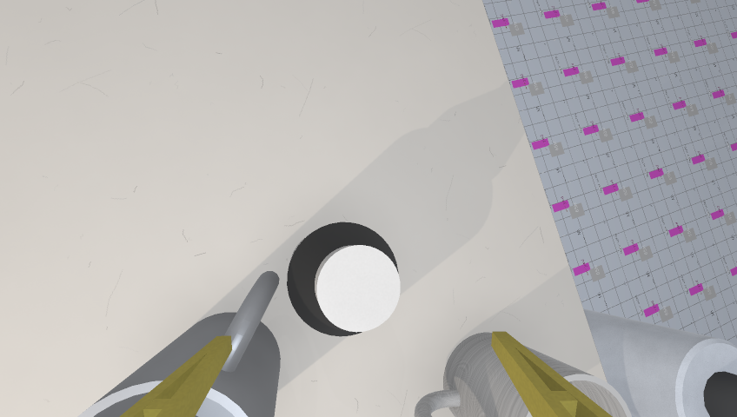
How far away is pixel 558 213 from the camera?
101.9 centimetres

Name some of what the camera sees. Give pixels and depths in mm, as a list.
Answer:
- bottle (343, 280): 116 mm
- mug (233, 382): 121 mm

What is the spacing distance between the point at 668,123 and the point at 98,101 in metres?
1.55

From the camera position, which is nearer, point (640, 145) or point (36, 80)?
point (36, 80)

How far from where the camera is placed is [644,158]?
1.11 metres

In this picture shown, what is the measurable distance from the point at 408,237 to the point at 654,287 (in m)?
1.23

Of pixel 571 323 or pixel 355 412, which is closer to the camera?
pixel 355 412

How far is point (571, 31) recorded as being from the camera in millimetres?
1107

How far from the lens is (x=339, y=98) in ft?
0.81

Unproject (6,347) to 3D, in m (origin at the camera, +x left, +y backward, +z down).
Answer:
(0.205, -0.189, 0.078)

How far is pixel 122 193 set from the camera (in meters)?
0.21

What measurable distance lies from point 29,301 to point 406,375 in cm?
23.6

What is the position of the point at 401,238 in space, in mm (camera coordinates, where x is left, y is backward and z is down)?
(-25, -246, 22)

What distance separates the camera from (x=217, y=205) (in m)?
0.22

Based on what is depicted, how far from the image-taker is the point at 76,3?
0.22 meters

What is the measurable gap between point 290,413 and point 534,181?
251mm

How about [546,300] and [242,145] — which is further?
[546,300]

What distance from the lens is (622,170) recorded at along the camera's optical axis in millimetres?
1090
